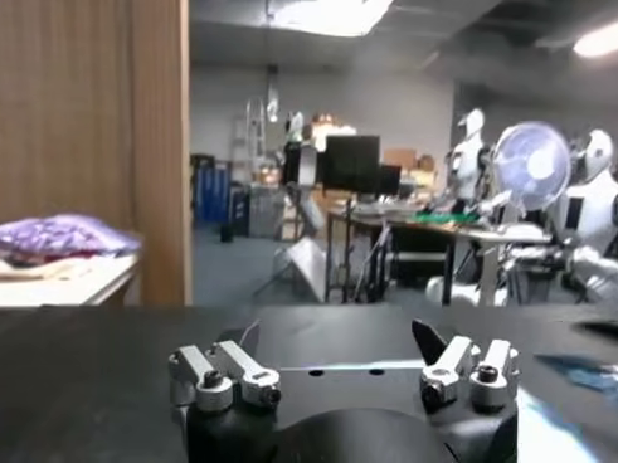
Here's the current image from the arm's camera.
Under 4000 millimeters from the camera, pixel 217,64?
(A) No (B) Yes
A
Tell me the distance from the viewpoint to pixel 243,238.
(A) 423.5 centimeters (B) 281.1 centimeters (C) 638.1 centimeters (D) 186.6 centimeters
C
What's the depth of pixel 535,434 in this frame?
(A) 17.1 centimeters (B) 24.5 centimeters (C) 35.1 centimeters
C
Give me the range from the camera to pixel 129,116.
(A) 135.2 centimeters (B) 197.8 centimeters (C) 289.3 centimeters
A
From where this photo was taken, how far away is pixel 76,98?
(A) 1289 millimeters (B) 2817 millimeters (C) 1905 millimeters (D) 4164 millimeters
A
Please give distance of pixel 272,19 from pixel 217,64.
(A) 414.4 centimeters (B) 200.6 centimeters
B
